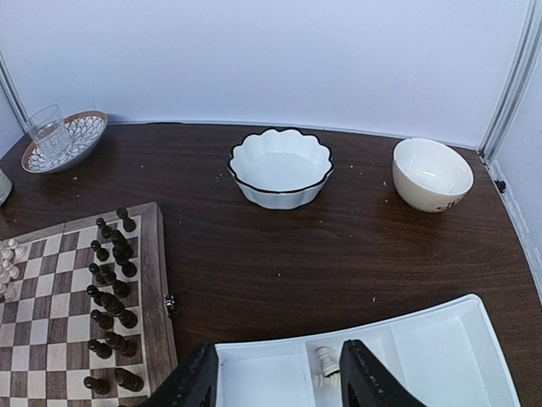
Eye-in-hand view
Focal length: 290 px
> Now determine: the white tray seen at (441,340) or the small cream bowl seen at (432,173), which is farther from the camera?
The small cream bowl.
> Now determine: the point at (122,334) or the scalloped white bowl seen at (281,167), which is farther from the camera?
The scalloped white bowl seen at (281,167).
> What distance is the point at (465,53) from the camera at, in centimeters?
Approximately 37.6 cm.
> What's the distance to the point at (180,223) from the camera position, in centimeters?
Approximately 36.6 cm.
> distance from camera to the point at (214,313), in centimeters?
Approximately 28.1 cm.
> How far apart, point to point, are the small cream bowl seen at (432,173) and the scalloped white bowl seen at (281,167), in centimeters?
Approximately 22.6 cm.
